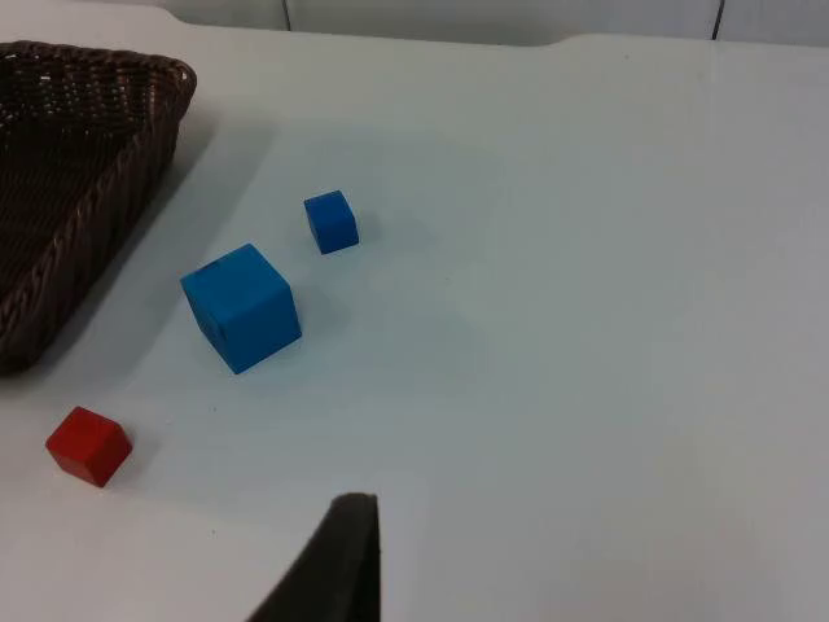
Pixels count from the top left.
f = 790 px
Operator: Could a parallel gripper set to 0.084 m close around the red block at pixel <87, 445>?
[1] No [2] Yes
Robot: [2] Yes
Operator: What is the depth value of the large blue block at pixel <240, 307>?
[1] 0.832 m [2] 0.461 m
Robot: [2] 0.461 m
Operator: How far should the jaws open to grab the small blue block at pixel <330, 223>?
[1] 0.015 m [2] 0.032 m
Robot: [2] 0.032 m
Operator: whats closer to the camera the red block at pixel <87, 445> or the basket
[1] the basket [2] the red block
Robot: [2] the red block
